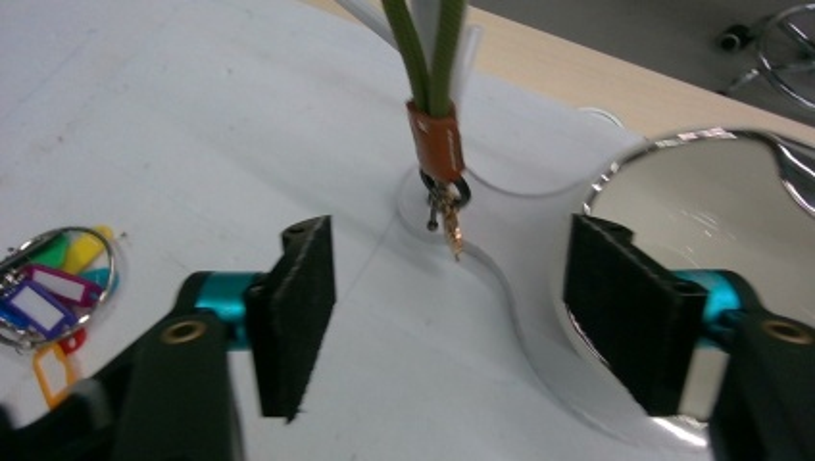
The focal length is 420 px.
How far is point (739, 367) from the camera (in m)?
0.064
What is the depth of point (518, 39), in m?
0.356
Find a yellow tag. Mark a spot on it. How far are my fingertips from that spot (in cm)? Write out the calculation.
Where the fingertips would meet: pixel (440, 254), depth ~ 11.2 cm
Yellow tag: pixel (54, 371), depth ~ 26.5 cm
Ahead = object depth - fingertip depth = 26.5 - 11.2 = 15.3 cm
Right of the fingertips ~ -23.4 cm
Down from the fingertips ~ 8.4 cm
Straight-line distance = sqrt(ahead**2 + right**2 + down**2) = sqrt(15.3**2 + (-23.4)**2 + 8.4**2) = 29.2 cm
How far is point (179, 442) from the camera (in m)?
0.047
